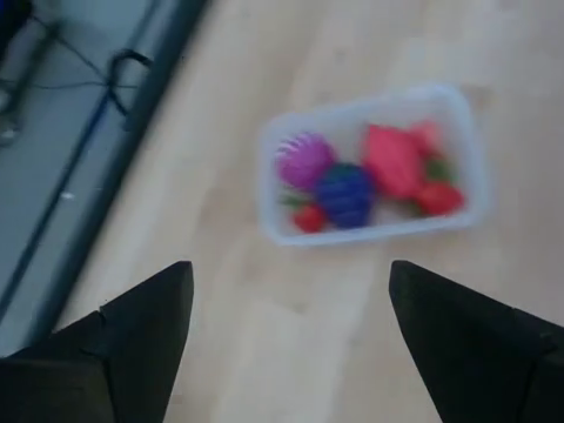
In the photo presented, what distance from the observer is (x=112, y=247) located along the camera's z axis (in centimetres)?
42.2

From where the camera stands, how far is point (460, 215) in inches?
11.15

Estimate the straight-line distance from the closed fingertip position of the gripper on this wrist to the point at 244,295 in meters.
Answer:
0.26

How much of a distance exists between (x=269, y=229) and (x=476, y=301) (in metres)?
0.24

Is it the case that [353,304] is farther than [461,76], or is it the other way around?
[461,76]

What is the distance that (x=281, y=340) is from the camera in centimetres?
33.8

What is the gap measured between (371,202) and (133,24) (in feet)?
6.53

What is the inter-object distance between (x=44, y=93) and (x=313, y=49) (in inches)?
78.13

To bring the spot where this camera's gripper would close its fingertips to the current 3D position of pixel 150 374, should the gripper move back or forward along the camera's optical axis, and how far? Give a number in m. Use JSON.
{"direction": "back", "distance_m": 0.036}

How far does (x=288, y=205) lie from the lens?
35.1 centimetres

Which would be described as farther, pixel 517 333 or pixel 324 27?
pixel 324 27

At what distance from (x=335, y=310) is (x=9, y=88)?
7.160 ft

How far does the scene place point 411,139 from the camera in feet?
1.07

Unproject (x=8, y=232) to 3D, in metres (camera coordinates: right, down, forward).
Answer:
(-1.270, 0.096, 1.682)

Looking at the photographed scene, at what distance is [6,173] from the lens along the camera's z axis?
5.922 feet

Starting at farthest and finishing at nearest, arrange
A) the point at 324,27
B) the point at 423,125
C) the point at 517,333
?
the point at 324,27, the point at 423,125, the point at 517,333

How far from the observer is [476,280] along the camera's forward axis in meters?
0.31

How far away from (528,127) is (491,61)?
0.248ft

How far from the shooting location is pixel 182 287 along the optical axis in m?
0.09

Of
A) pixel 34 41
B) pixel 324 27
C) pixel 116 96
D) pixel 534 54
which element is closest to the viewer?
pixel 534 54

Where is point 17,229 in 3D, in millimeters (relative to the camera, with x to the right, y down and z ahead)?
(-1222, 84, 1672)

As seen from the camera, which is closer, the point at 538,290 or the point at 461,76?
the point at 538,290

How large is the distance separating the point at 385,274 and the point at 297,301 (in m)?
0.08

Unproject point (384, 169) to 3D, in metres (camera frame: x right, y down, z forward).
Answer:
(0.084, -0.034, 0.317)

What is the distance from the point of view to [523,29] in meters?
0.37

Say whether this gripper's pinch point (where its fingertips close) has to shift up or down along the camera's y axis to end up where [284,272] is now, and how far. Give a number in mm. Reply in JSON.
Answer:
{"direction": "down", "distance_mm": 37}

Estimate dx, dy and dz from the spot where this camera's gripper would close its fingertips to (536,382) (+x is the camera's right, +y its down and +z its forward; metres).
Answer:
(0.035, 0.006, -0.050)
